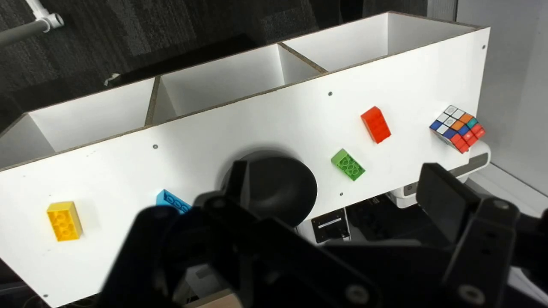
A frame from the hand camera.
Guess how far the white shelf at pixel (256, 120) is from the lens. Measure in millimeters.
Estimated at 521 mm.
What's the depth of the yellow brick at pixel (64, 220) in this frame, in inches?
It's roughly 19 in from the lens.
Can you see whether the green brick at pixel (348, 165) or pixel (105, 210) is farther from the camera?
The green brick at pixel (348, 165) is more distant.
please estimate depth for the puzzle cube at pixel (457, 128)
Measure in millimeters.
Roughly 592 mm.
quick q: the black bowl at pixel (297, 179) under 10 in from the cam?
no
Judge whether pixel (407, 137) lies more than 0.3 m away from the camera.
yes
